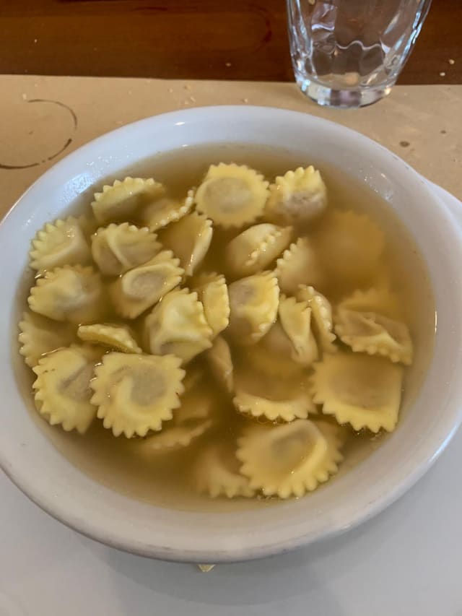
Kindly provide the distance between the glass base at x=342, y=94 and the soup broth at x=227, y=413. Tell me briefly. The distance from the glass base at x=342, y=94 to the soup broth at x=227, y=413 is 22.7 cm.
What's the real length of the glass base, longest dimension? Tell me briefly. In the real world, the longest dimension of the glass base is about 4.9 cm.
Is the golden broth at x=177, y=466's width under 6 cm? No.
